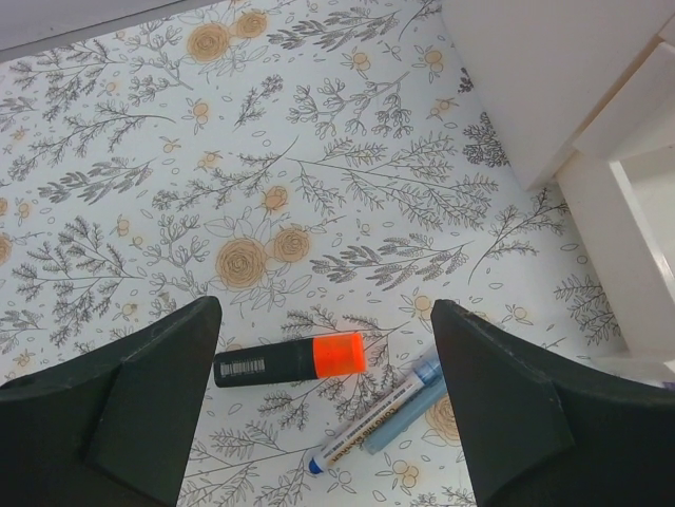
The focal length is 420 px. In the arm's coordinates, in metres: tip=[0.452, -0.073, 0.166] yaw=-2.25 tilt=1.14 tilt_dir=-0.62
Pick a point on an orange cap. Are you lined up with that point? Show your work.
Orange cap: at (339, 353)
Spot straight below the gripper: (354, 334)
Error right in the image: about -0.009 m
Error up in the image: about -0.013 m
Image right, in the arm's axes = (cos(yaw), sin(yaw)) = (cos(-2.25), sin(-2.25)) = (-0.628, -0.778)
Image up, in the arm's axes = (-sin(yaw), cos(yaw)) = (0.778, -0.628)
Move = error right * image right + error up * image up = -0.009 * (-0.628, -0.778) + (-0.013) * (0.778, -0.628) = (-0.004, 0.015) m
New position = tip + move = (0.452, -0.073) + (-0.004, 0.015) = (0.448, -0.058) m
Distance to move = sqrt((-0.004)^2 + 0.015^2) = 0.016 m
Lined up (within 0.02 m)? 0.016 < 0.02, so yes
